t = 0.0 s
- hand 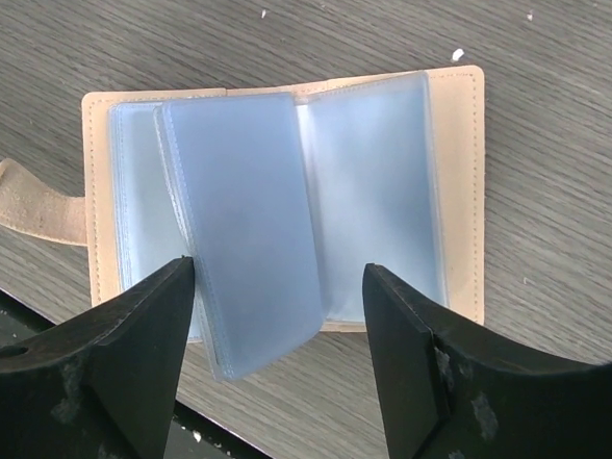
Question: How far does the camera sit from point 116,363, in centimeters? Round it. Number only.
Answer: 8

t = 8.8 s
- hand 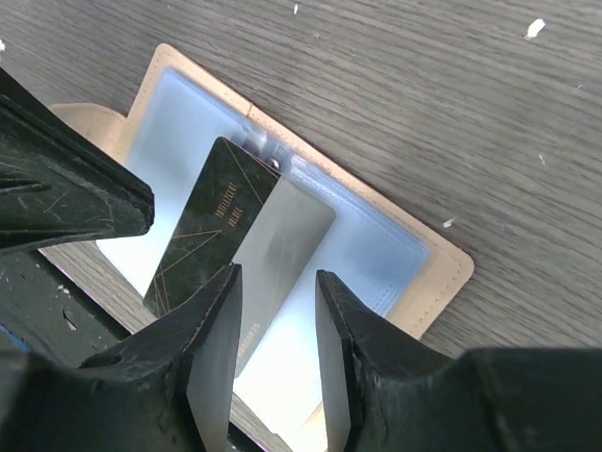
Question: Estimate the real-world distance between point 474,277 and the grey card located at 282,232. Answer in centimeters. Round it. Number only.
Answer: 7

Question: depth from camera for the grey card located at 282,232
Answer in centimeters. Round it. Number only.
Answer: 17

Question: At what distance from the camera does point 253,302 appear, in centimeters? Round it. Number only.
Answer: 18

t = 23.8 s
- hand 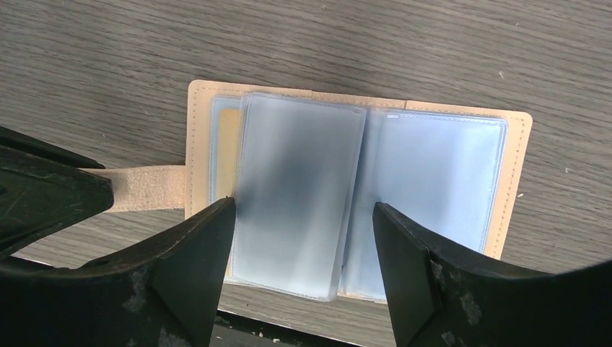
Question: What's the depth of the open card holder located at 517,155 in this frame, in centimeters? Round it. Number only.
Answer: 15

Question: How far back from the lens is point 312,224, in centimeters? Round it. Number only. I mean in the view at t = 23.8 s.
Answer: 15

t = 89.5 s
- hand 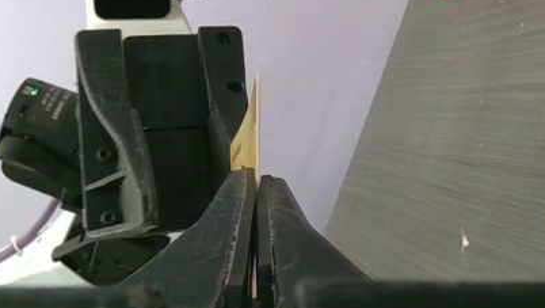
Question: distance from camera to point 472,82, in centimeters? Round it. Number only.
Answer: 53

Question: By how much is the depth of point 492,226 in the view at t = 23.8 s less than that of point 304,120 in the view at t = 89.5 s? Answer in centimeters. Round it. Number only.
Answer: 66

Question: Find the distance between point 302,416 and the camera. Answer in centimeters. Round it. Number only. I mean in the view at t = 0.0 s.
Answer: 20

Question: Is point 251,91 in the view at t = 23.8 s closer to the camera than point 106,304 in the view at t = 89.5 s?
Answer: nope

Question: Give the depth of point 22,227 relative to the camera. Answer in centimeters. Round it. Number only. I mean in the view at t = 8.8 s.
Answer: 15

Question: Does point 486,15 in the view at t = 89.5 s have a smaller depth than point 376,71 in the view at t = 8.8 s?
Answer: nope

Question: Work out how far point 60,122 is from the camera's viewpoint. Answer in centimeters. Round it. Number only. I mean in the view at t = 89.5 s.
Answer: 35

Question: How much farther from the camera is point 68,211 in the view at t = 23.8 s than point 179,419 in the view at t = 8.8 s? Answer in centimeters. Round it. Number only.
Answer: 5

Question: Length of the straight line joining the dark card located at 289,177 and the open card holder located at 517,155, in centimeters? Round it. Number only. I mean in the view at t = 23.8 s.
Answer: 11

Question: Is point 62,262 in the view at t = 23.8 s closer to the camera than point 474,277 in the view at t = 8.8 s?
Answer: nope

